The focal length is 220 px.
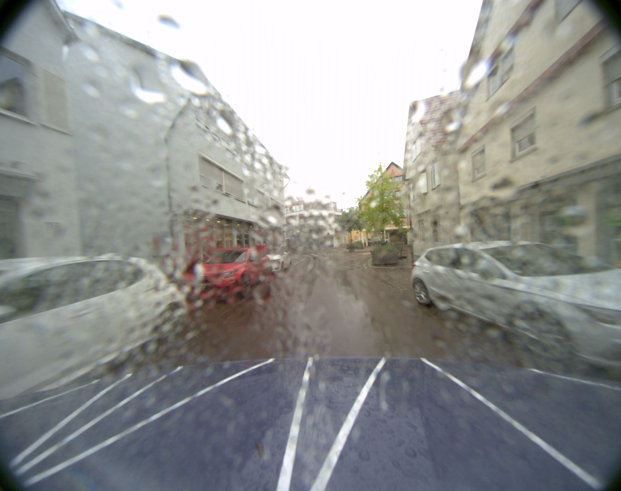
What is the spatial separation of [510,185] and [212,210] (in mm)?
12378

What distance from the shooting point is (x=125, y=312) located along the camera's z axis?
2.90 metres

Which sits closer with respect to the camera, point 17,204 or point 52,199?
point 17,204

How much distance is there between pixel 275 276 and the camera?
11923 mm

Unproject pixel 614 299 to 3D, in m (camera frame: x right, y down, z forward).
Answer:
(3.42, 0.58, 2.47)

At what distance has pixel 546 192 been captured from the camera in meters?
6.12

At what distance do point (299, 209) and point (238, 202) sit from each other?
44742 millimetres

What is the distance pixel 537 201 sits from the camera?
7.18 metres

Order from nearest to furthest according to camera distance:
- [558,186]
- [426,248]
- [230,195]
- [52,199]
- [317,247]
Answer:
[52,199] < [558,186] < [230,195] < [426,248] < [317,247]

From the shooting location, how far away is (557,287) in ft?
9.48

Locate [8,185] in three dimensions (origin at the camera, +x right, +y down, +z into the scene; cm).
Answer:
(-625, -128, 449)

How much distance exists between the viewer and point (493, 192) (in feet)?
29.3

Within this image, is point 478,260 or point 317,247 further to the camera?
point 317,247

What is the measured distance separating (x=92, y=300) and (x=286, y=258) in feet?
34.5

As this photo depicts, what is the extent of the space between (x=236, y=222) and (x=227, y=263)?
21.6 ft

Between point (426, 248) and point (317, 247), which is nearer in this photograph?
point (426, 248)

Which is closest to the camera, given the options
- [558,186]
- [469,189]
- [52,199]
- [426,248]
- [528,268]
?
[528,268]

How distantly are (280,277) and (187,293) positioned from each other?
19.3ft

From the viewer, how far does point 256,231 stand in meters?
18.3

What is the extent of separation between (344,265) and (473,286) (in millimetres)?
12467

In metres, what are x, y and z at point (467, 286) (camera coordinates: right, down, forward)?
(2.64, 0.66, 3.71)

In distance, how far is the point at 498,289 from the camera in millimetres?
3158

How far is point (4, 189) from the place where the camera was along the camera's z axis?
4.44 meters
